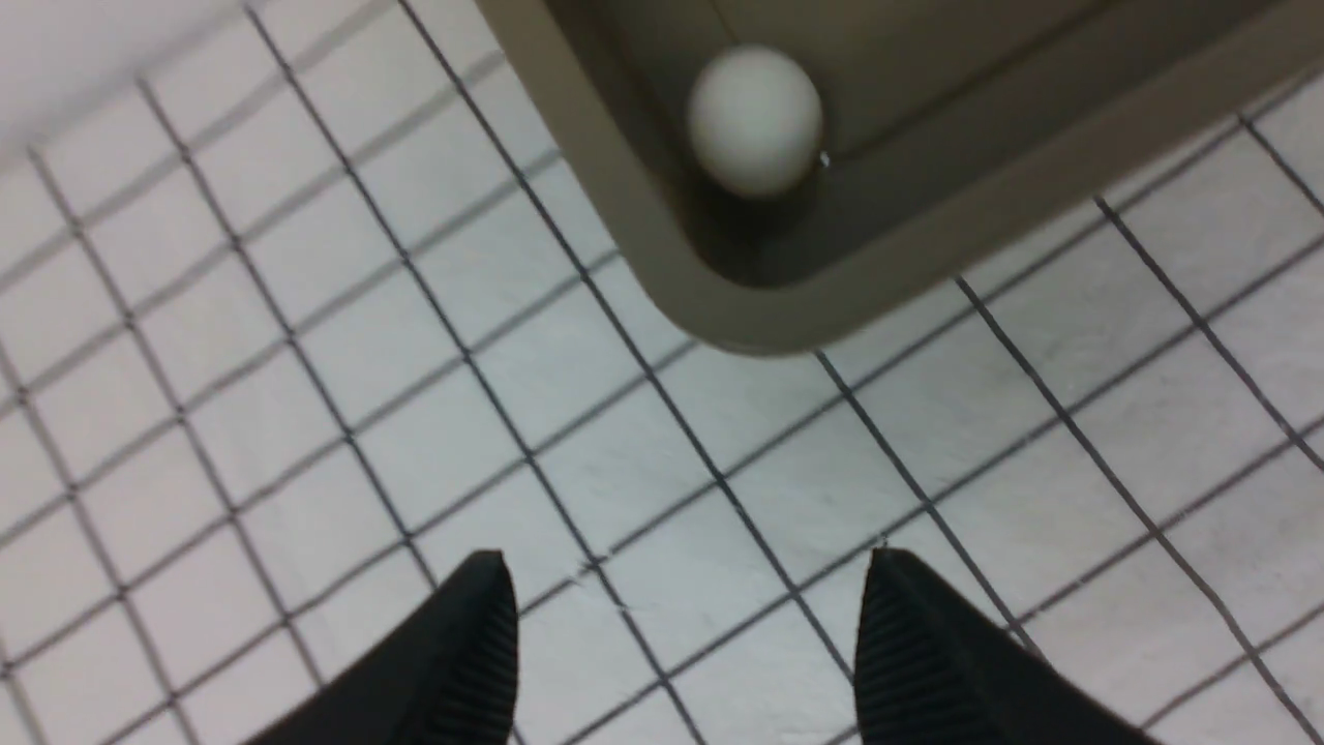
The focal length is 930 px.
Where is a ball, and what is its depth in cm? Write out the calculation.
Position in the image: (756, 107)
Endpoints: (703, 69), (807, 173)
Size in the image = √((807 − 703)² + (173 − 69)²) = 147 px
Real size ≈ 4.4 cm
Distance from the camera = focal length × real size ÷ size in the image = 930 × 4.4 ÷ 147 = 27.8 cm
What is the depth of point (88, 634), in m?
0.311
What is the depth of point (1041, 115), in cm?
29.2
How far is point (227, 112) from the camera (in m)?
0.335
